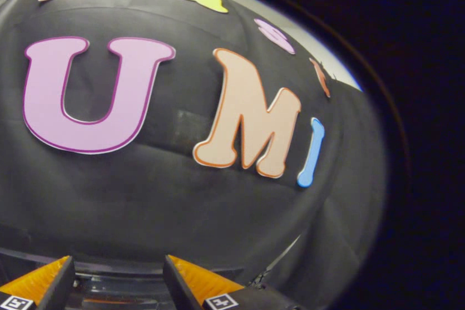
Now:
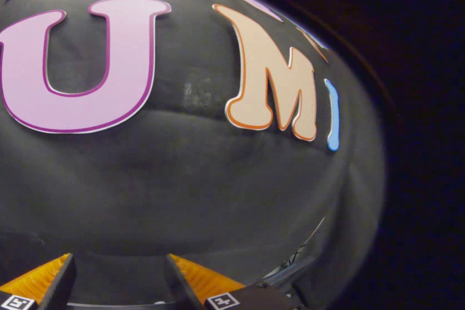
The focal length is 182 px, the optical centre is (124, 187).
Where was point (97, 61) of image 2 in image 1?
[105, 97]
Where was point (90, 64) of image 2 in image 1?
[99, 98]
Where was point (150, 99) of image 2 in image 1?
[138, 136]
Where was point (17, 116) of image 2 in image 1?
[32, 128]
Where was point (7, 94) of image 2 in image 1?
[27, 108]
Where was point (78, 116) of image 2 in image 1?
[82, 139]
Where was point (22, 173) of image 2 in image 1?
[26, 177]
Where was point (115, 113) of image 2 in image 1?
[111, 142]
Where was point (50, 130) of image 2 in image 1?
[57, 146]
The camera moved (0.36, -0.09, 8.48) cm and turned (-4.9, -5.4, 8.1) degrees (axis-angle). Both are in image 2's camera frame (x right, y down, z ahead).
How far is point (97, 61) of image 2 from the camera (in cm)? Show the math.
In image 1: (105, 97)
Lens distortion: too large to triangulate
Depth ≈ 20.3 cm
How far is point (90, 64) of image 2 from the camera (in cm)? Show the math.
In image 1: (99, 98)
Lens distortion: too large to triangulate
Depth ≈ 20.7 cm
